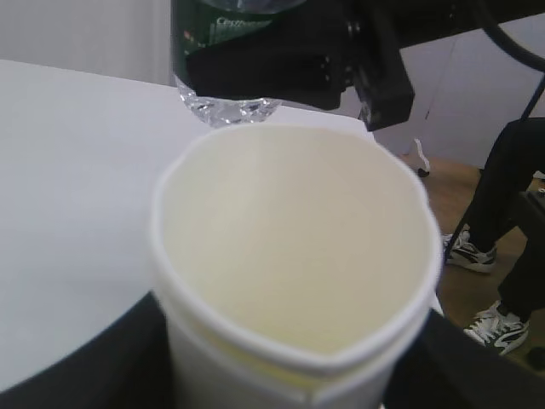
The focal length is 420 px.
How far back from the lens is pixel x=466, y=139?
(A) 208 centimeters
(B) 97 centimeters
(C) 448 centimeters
A
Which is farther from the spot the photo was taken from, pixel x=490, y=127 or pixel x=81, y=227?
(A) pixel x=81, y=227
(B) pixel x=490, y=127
B
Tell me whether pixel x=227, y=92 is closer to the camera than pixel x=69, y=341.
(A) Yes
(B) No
A
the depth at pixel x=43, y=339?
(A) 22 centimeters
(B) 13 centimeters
A
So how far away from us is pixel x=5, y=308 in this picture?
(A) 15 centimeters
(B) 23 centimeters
B
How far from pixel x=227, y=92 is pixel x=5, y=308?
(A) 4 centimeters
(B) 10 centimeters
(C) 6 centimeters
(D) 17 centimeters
D
